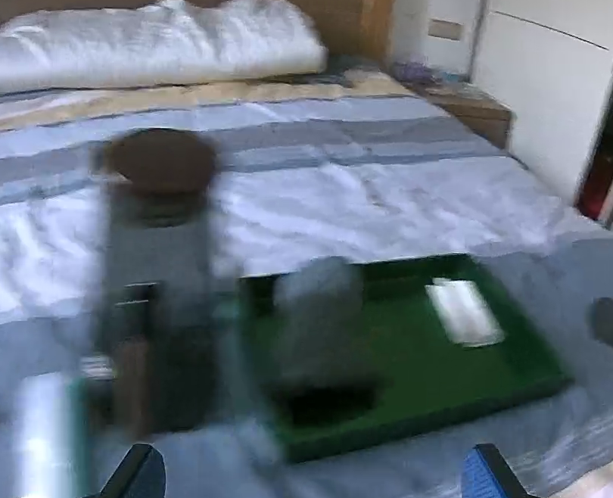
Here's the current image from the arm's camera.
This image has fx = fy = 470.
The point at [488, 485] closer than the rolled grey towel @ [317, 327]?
yes
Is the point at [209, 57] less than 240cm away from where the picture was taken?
yes
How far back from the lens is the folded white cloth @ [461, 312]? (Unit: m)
0.464m
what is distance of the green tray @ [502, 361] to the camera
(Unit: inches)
16.4in
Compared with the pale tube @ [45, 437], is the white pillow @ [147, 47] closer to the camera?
no
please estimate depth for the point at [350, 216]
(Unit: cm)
64.1cm
